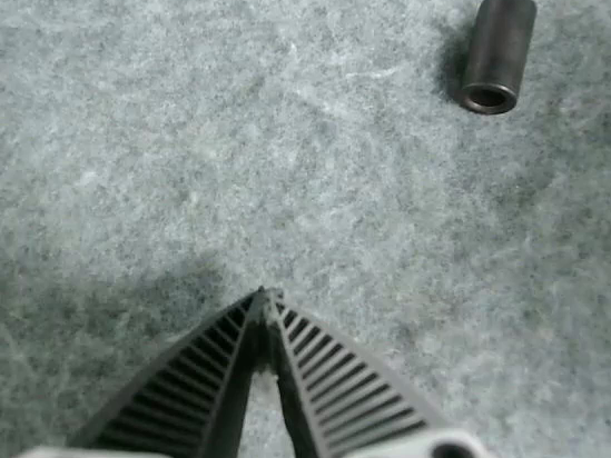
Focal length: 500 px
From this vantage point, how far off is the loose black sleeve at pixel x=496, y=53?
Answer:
roughly 15.3 centimeters
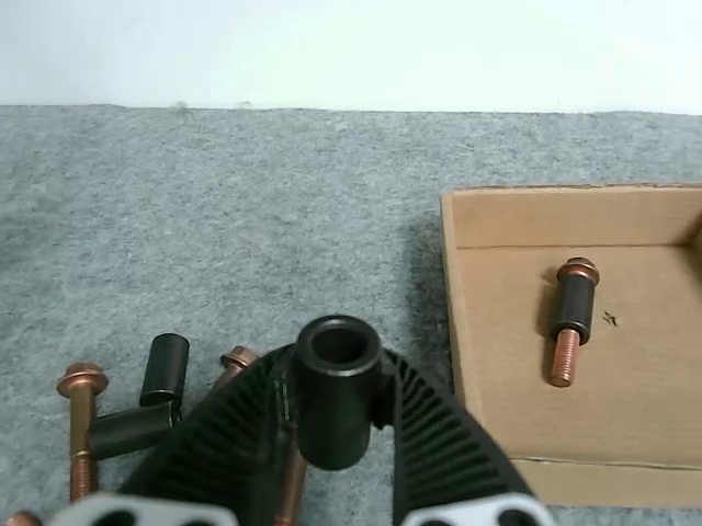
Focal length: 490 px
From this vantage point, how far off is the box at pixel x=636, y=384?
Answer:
roughly 22.3 centimeters
